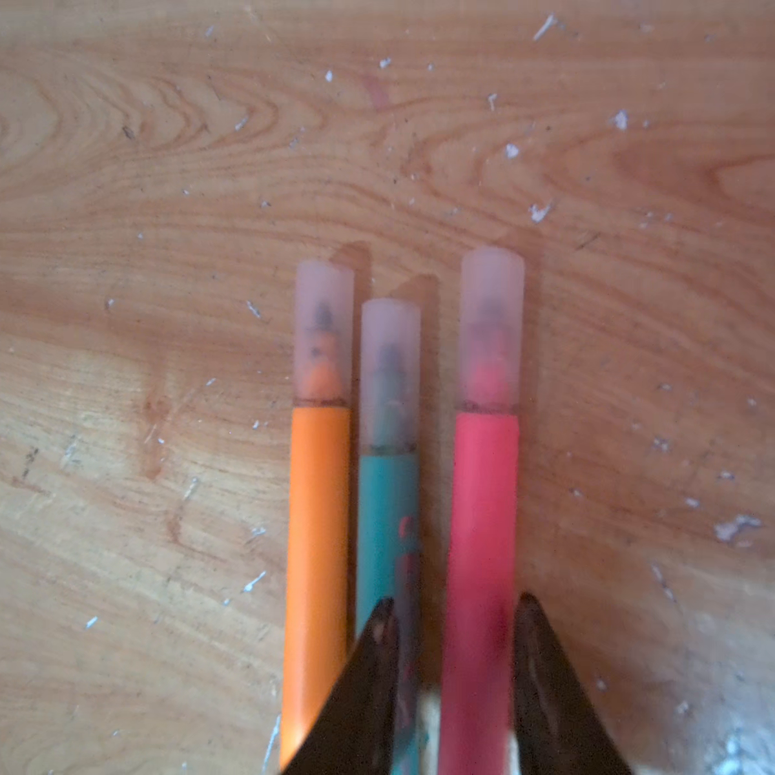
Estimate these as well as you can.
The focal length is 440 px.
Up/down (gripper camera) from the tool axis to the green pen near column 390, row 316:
Up.
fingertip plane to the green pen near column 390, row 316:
4.0 cm.
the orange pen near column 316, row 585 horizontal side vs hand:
Left.
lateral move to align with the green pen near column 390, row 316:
Left by 1.2 cm.
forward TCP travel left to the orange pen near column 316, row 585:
1.2 cm.
